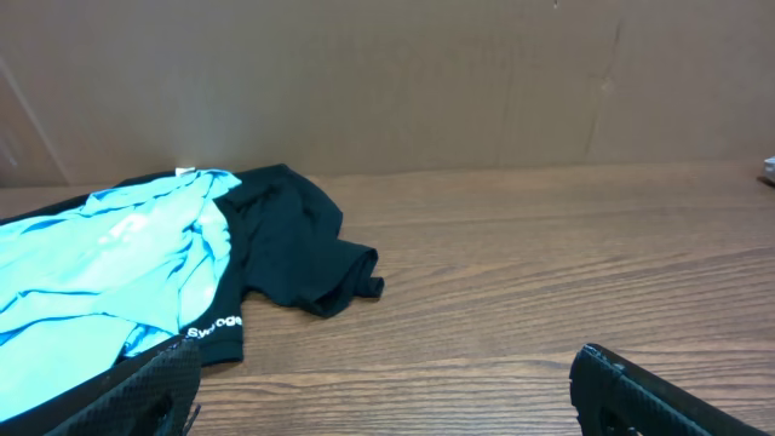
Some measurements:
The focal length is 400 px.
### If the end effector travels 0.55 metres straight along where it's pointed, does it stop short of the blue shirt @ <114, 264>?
No.

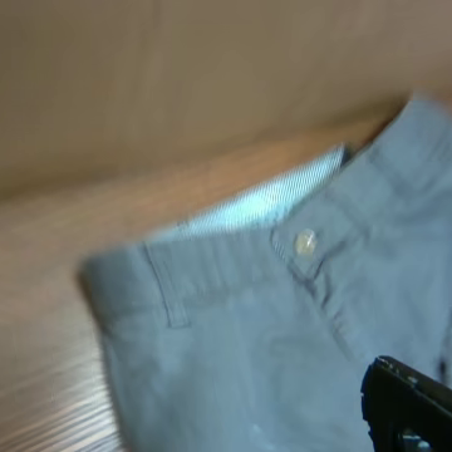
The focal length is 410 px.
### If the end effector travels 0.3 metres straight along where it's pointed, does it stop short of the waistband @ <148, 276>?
No.

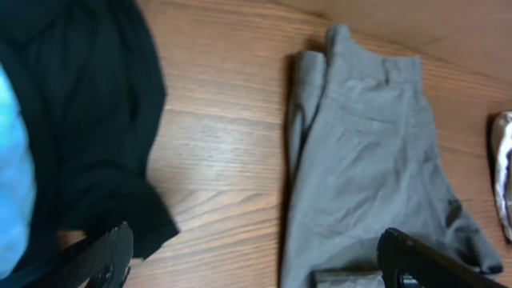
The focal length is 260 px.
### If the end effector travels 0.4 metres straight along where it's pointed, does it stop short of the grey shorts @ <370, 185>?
No.

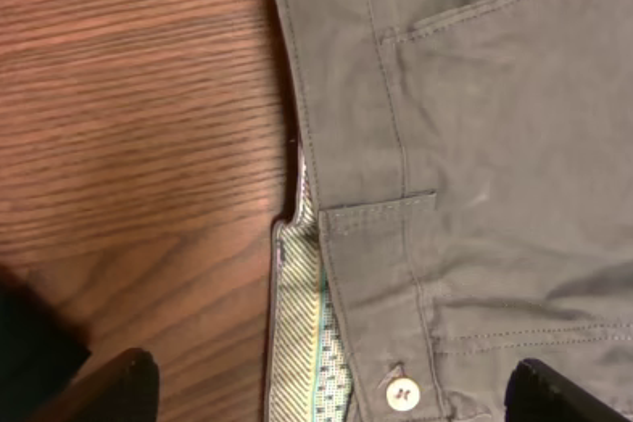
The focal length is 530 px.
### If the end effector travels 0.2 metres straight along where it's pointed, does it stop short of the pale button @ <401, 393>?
No.

